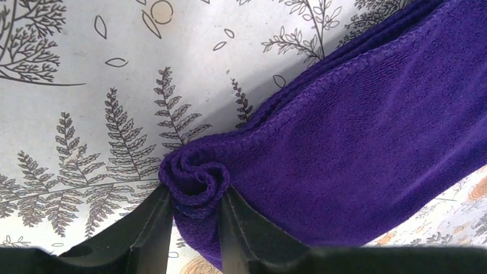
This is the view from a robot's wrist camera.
| the deep purple terry towel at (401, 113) left/right of gripper | Right |
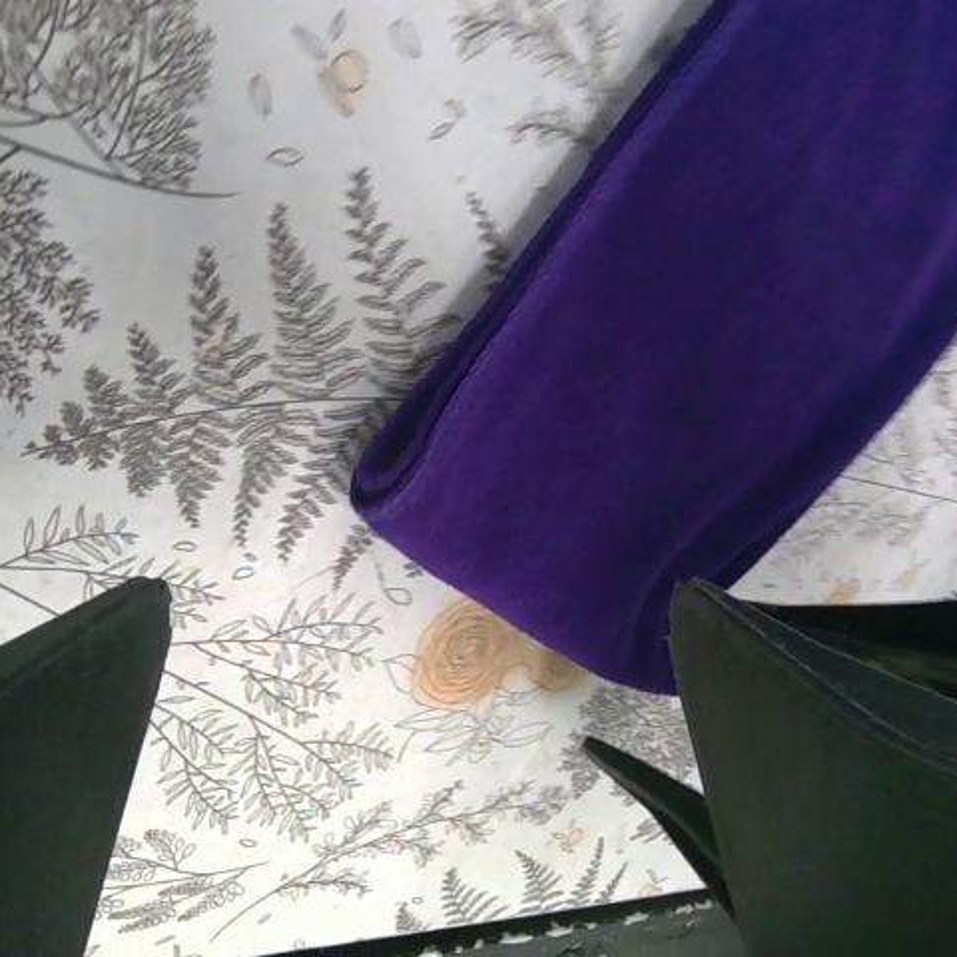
| the deep purple terry towel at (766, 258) left/right of gripper | Right |
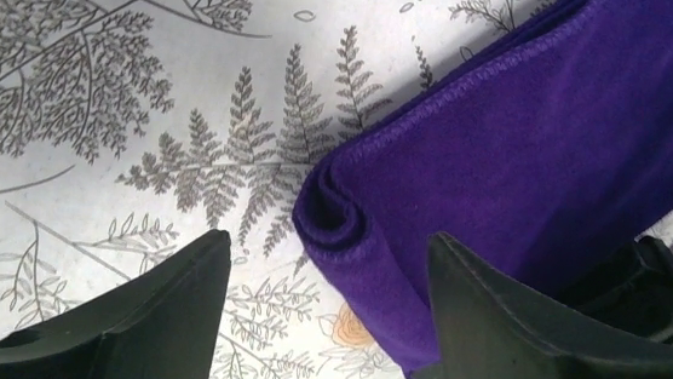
| the purple towel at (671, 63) left/right of gripper | Right |
